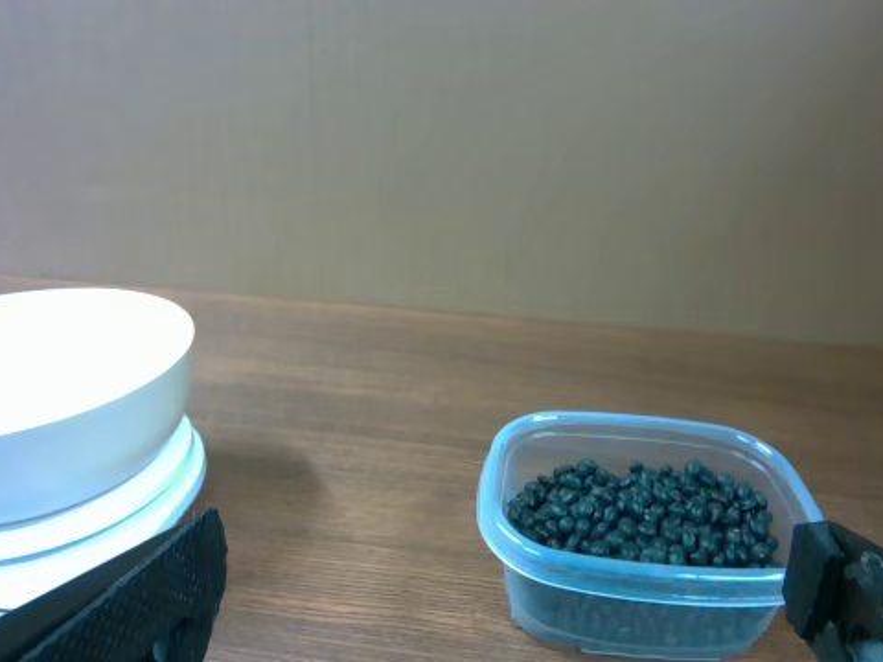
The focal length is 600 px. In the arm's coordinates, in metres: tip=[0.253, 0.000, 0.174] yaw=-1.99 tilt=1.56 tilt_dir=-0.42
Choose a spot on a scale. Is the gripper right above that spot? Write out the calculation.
Scale: pixel (91, 525)
Going straight down, the gripper lands: below the image
Offset right in the image ≈ -0.200 m
Offset up in the image ≈ 0.153 m
Image right, in the arm's axes = (cos(yaw), sin(yaw)) = (cos(-1.99), sin(-1.99)) = (-0.407, -0.913)
Image up, in the arm's axes = (-sin(yaw), cos(yaw)) = (0.913, -0.407)
Move = offset right × image right + offset up × image up = -0.200 × (-0.407, -0.913) + 0.153 × (0.913, -0.407) = (0.221, 0.120) m
Goal = tip + move = (0.253, 0.000) + (0.221, 0.120) = (0.474, 0.120) m
Distance to move = √(0.221² + 0.120²) = 0.251 m
Lined up (within 0.02 m)? 0.251 ≥ 0.02, so no
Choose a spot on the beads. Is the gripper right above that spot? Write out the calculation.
Beads: pixel (642, 510)
Going straight down, the gripper lands: below the image
Offset right in the image ≈ 0.072 m
Offset up in the image ≈ 0.160 m
Image right, in the arm's axes = (cos(yaw), sin(yaw)) = (cos(-1.99), sin(-1.99)) = (-0.407, -0.913)
Image up, in the arm's axes = (-sin(yaw), cos(yaw)) = (0.913, -0.407)
Move = offset right × image right + offset up × image up = 0.072 × (-0.407, -0.913) + 0.160 × (0.913, -0.407) = (0.117, -0.131) m
Goal = tip + move = (0.253, 0.000) + (0.117, -0.131) = (0.370, -0.131) m
Distance to move = √(0.117² + (-0.131)²) = 0.176 m
Lined up (within 0.02 m)? 0.176 ≥ 0.02, so no
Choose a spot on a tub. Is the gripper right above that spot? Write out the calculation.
Tub: pixel (541, 589)
Going straight down, the gripper lands: below the image
Offset right in the image ≈ 0.021 m
Offset up in the image ≈ 0.113 m
Image right, in the arm's axes = (cos(yaw), sin(yaw)) = (cos(-1.99), sin(-1.99)) = (-0.407, -0.913)
Image up, in the arm's axes = (-sin(yaw), cos(yaw)) = (0.913, -0.407)
Move = offset right × image right + offset up × image up = 0.021 × (-0.407, -0.913) + 0.113 × (0.913, -0.407) = (0.095, -0.065) m
Goal = tip + move = (0.253, 0.000) + (0.095, -0.065) = (0.348, -0.065) m
Distance to move = √(0.095² + (-0.065)²) = 0.115 m
Lined up (within 0.02 m)? 0.115 ≥ 0.02, so no
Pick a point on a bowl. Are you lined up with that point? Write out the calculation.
Bowl: pixel (45, 394)
Going straight down, the gripper lands: below the image
Offset right in the image ≈ -0.285 m
Offset up in the image ≈ 0.243 m
Image right, in the arm's axes = (cos(yaw), sin(yaw)) = (cos(-1.99), sin(-1.99)) = (-0.407, -0.913)
Image up, in the arm's axes = (-sin(yaw), cos(yaw)) = (0.913, -0.407)
Move = offset right × image right + offset up × image up = -0.285 × (-0.407, -0.913) + 0.243 × (0.913, -0.407) = (0.338, 0.161) m
Goal = tip + move = (0.253, 0.000) + (0.338, 0.161) = (0.591, 0.161) m
Distance to move = √(0.338² + 0.161²) = 0.374 m
Lined up (within 0.02 m)? 0.374 ≥ 0.02, so no
